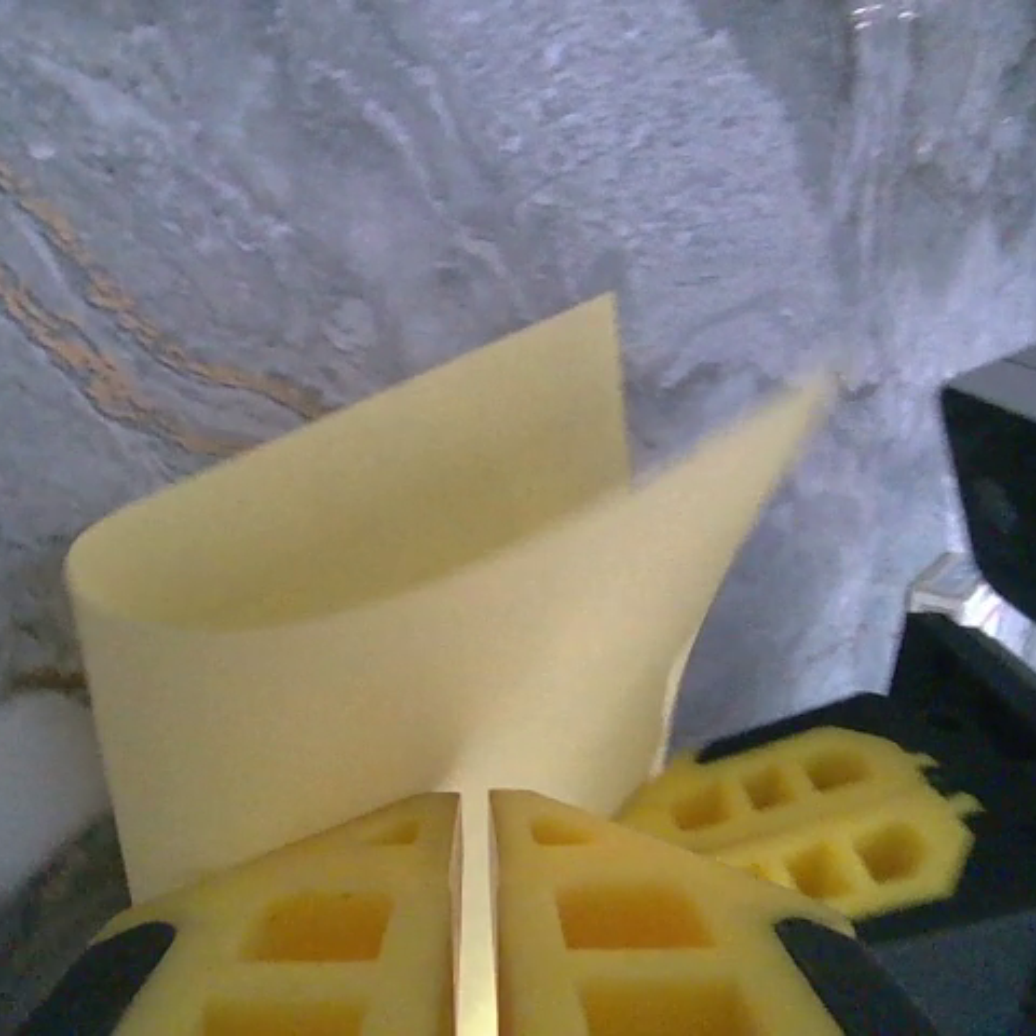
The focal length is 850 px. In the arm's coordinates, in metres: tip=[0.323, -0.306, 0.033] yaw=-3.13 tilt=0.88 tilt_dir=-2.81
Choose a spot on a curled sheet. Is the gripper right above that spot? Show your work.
Curled sheet: pixel (385, 583)
Where the gripper would land: (376, 790)
Offset right in the image ~ 0.002 m
Offset up in the image ~ 0.026 m
Image right, in the arm's axes = (cos(yaw), sin(yaw)) = (cos(-3.13), sin(-3.13)) = (-1.000, -0.012)
Image up, in the arm's axes = (-sin(yaw), cos(yaw)) = (0.012, -1.000)
Move = offset right * image right + offset up * image up = 0.002 * (-1.000, -0.012) + 0.026 * (0.012, -1.000) = (-0.002, -0.026) m
Goal = tip + move = (0.323, -0.306) + (-0.002, -0.026) = (0.321, -0.332) m
Distance to move = sqrt((-0.002)**2 + (-0.026)**2) = 0.026 m
Lined up (within 0.02 m)? 0.026 >= 0.02, so no
